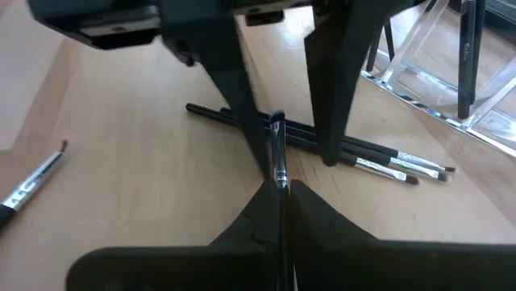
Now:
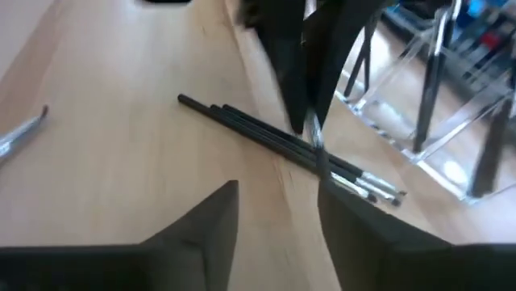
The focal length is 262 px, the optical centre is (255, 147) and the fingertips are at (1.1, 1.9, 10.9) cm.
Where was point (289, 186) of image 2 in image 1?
[313, 179]
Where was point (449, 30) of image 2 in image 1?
out of view
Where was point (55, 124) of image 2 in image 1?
[75, 156]
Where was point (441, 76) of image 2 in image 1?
[479, 24]
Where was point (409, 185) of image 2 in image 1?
[459, 158]
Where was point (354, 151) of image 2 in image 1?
[385, 130]
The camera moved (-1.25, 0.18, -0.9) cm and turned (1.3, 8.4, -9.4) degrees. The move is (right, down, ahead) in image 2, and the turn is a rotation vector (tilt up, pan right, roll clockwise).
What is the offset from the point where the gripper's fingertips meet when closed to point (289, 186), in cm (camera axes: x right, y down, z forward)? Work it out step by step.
Same point in image 1: (313, 179)
Lens distortion: small
Without the rotation = (313, 179) rotated by (-1.3, -8.4, 9.4) degrees = (268, 190)
Shift in x = 268 − 289 = -21 px
Pixels from centre = 268 − 255 = 13 px
Depth = (focal length × move right − pixels from centre × move ahead) / shift = (262 × (-1.25) − 13 × (-0.9)) / (-21) = (-327.5 − (-11.7)) / (-21) = -315.8 / (-21) = 15.0 cm
Right of the camera = (x − centre x) × depth / focal length = (289 − 255) × 15.0 / 262 = 1.9 cm
Down from the camera = (y − centre y) × depth / focal length = (186 − 147) × 15.0 / 262 = 2.2 cm
From the fingertips = (right, down, depth) − fingertips = (1.9, 2.2, 15.0) − (1.1, 1.9, 10.9) = (0.8, 0.3, 4.1) cm
Between the fingers? no
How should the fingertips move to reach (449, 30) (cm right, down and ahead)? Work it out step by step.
Same point in image 1: out of view, so can't triangulate
Estimated depth ≈ 21.9 cm
Right of the camera ≈ 16.4 cm
Down from the camera ≈ -9.9 cm
From the fingertips = (right, down, depth) − fingertips = (16.4, -9.9, 21.9) − (1.1, 1.9, 10.9) = (15.3, -11.8, 11.0) cm
Between the fingers? no
